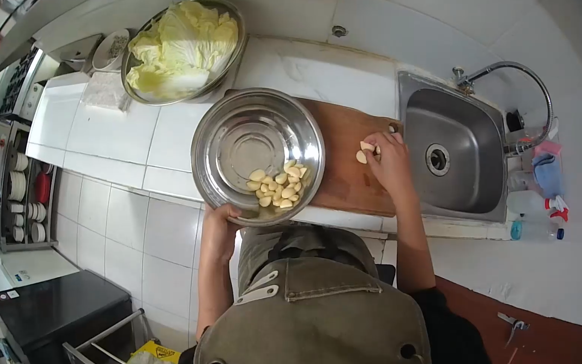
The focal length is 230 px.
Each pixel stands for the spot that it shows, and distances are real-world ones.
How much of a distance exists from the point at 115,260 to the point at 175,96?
5.253 feet

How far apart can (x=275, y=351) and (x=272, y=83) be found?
520mm

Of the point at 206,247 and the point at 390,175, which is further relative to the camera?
the point at 390,175

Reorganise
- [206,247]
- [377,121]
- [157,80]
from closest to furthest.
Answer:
[206,247] → [157,80] → [377,121]

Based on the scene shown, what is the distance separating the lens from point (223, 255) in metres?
0.329

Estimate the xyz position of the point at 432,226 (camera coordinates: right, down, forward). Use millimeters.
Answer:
(353, 111, 492)

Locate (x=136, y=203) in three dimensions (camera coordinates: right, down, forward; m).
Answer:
(-1.044, 0.147, 1.308)

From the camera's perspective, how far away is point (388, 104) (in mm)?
518

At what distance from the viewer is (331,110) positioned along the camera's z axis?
1.596 ft

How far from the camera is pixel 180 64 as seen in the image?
36.7 centimetres

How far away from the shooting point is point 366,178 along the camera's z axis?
0.471 m

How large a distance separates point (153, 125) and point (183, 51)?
0.228 meters

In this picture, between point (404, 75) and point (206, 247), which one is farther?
point (404, 75)

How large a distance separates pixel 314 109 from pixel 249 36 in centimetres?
28.3

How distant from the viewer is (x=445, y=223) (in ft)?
1.620

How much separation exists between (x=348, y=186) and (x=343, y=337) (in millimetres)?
321

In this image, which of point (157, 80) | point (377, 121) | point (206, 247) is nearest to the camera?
point (206, 247)

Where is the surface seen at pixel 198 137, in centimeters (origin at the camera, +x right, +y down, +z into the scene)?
(-13.6, -6.5, 31.7)

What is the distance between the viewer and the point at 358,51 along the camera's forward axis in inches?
21.04

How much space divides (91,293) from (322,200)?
1853 mm

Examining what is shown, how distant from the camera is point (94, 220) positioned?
128.1 centimetres

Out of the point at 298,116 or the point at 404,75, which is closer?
the point at 298,116

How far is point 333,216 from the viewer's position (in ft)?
1.558
